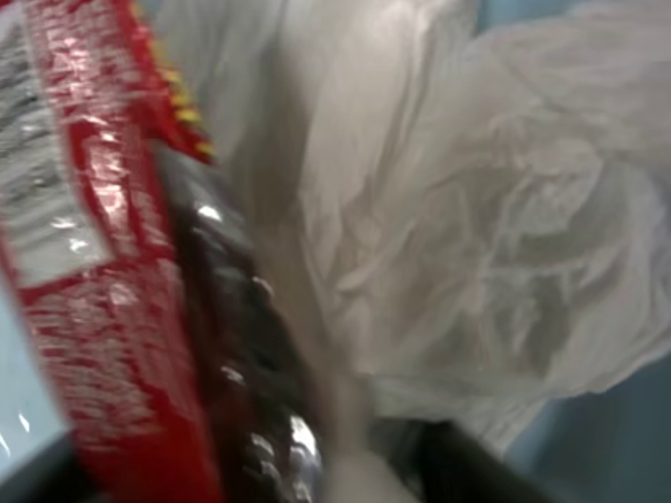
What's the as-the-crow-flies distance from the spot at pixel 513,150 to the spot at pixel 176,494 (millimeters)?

78

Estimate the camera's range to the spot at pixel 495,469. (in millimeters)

72

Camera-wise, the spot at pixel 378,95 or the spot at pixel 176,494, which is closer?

spot at pixel 176,494

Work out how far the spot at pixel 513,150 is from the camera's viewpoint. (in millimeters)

96

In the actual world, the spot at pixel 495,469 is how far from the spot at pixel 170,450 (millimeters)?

43

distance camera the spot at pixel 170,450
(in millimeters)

67

